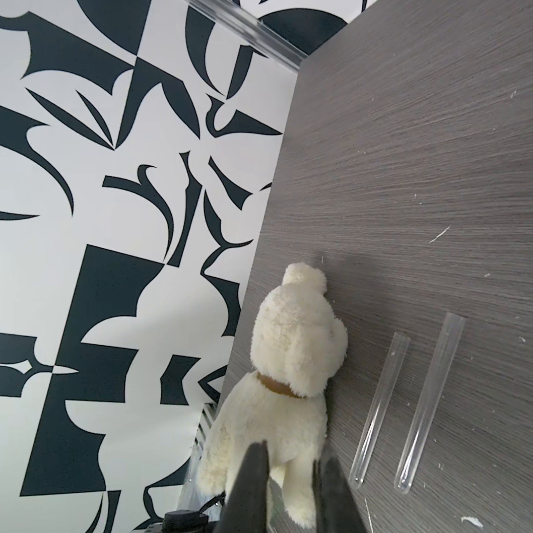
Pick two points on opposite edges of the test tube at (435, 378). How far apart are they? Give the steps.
Real span ≈ 15.4 cm
Edges: (399, 491), (456, 314)
Span in pixels = √((456 - 399)² + (491 - 314)²) = 186 px
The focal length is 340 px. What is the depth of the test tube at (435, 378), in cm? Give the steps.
Depth = focal length × real span / span in pixels = 340 × 15.4 / 186 = 28.2 cm
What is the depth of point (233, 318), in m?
0.745
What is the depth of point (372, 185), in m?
0.431
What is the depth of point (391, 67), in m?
0.455
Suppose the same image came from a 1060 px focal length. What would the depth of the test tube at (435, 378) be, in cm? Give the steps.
Depth = focal length × real span / span in pixels = 1060 × 15.4 / 186 = 87.8 cm
